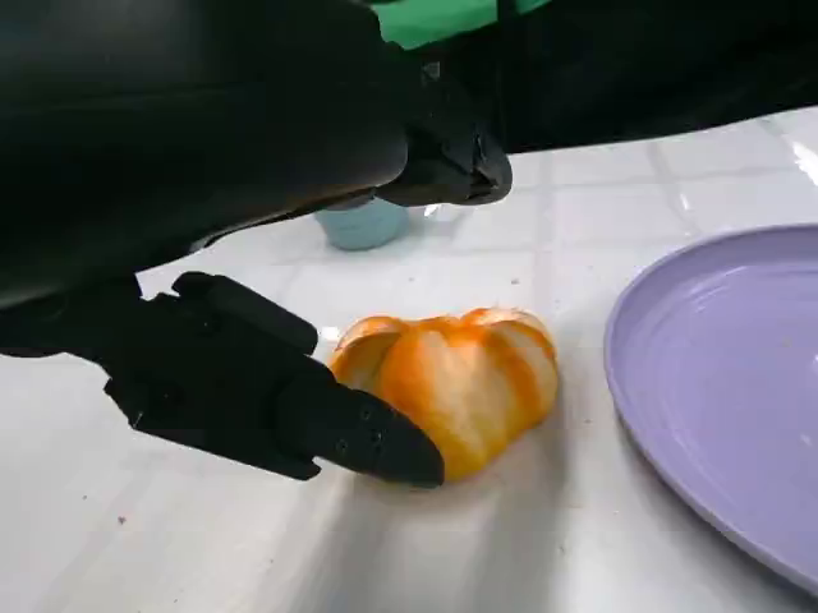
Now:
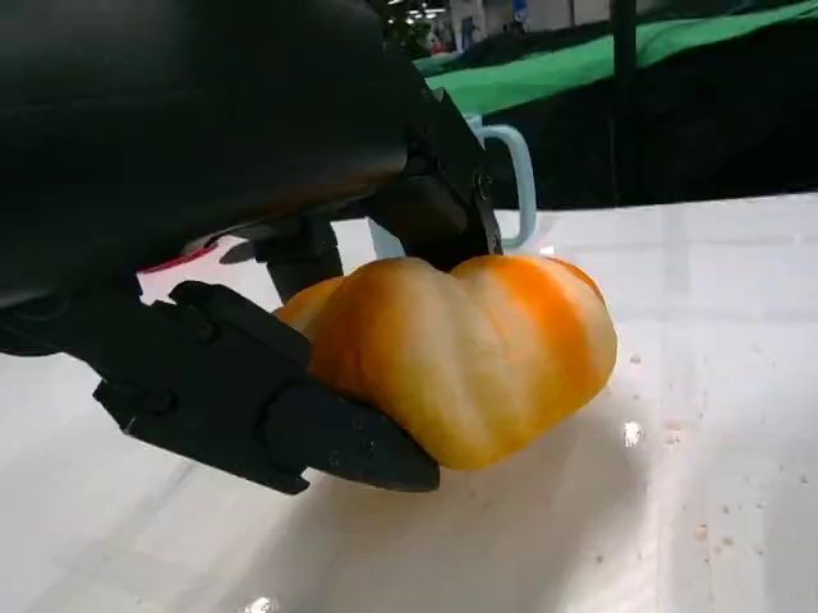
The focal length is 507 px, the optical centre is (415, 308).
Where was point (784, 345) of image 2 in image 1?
[608, 270]
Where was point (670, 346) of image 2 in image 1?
[537, 276]
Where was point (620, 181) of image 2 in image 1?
[509, 120]
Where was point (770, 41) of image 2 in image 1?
out of view
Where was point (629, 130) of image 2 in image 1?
[514, 74]
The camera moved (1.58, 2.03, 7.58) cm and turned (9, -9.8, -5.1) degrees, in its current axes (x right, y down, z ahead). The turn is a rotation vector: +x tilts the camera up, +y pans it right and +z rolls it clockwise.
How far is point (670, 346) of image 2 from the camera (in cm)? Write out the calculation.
Same point in image 1: (537, 276)
Lens distortion: small
With the camera's turn undone = (537, 276) rotated by (-9, 9.8, 5.1) degrees = (633, 372)
Parallax in x = 633 - 670 = -37 px
Pixels from centre = 633 - 415 = 218 px
Depth = (focal length * move right - pixels from centre * move ahead) / parallax = (507 * 1.58 - 218 * 7.58) / (-37) = (801.06 - 1652.44) / (-37) = -851.38 / (-37) = 23.0 cm
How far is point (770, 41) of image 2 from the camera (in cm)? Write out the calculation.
Same point in image 1: out of view, so can't triangulate
Depth: about 48.4 cm
